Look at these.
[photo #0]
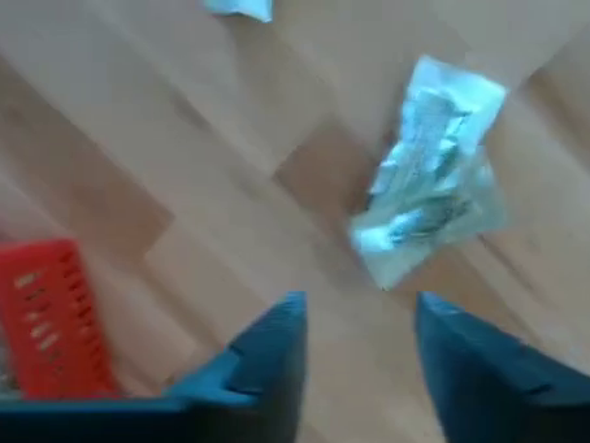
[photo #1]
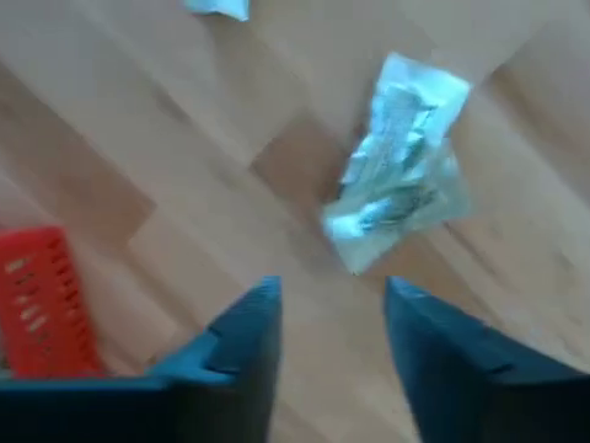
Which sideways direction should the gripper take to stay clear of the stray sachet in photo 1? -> left
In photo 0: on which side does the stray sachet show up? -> right
